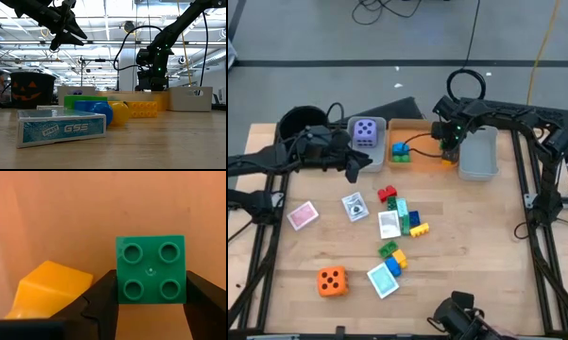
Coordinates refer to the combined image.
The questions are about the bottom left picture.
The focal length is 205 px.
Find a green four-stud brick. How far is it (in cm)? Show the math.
Position in the image: (150, 276)
Opposite edges: (116, 270), (185, 269)
Apparent span = √((185 − 116)² + (270 − 269)²) = 69 px
Real span ≈ 3.1 cm
Depth = focal length × real span ÷ apparent span = 205 × 3.1 ÷ 69 = 9.2 cm
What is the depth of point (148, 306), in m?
0.135
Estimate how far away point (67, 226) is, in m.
0.125
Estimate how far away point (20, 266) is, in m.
0.126
